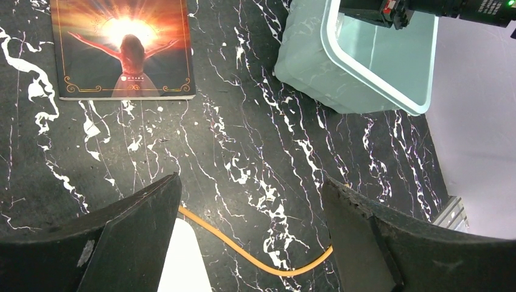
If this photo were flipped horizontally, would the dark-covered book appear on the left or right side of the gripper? right
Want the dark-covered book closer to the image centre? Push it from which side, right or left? left
